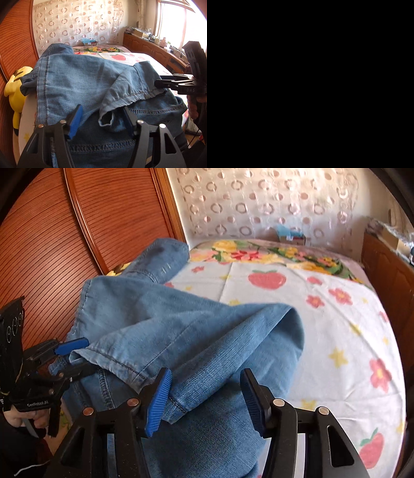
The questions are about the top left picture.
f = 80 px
the depth at the leg hem seen at (105, 121)?
[A] 6.3 cm
[B] 18.9 cm
[C] 10.9 cm
Answer:
[C]
the depth at the wooden cabinet seen at (149, 47)?
[A] 35.3 cm
[B] 125.8 cm
[C] 66.6 cm
[D] 18.7 cm
Answer:
[B]
the depth at the spot at pixel (151, 113)?
[A] 6.4 cm
[B] 12.2 cm
Answer:
[B]
the depth at the spot at pixel (108, 36)?
[A] 180.5 cm
[B] 118.5 cm
Answer:
[A]
the depth at the spot at pixel (142, 111)?
[A] 21.3 cm
[B] 12.5 cm
Answer:
[B]
the depth at the spot at pixel (146, 87)?
[A] 9.7 cm
[B] 14.8 cm
Answer:
[B]
From the camera, how far is the spot at pixel (133, 33)?
[A] 155.8 cm
[B] 284.5 cm
[C] 46.7 cm
[D] 85.3 cm
Answer:
[A]
Does the camera see the spot at pixel (48, 61) from a shorter distance than the spot at pixel (97, 22)?
[A] Yes
[B] No
Answer:
[A]
